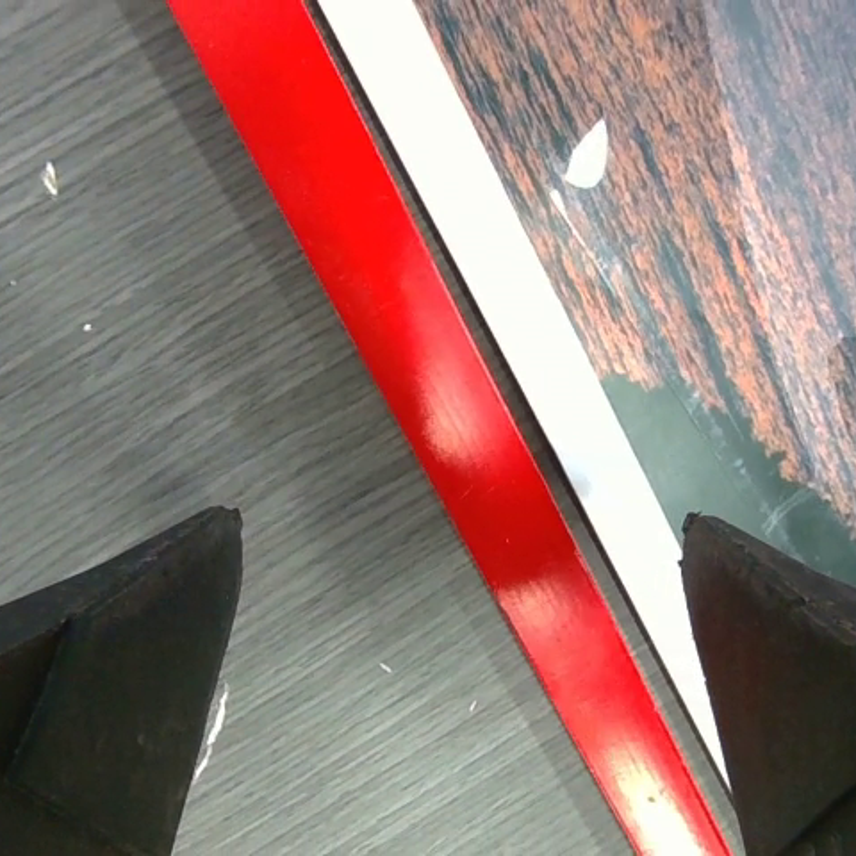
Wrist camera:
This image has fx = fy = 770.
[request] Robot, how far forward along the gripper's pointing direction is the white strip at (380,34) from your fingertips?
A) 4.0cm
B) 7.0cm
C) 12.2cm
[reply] B
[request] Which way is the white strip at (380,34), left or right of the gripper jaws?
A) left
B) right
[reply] A
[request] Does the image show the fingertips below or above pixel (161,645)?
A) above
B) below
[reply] A
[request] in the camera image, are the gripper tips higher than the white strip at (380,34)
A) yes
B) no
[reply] B
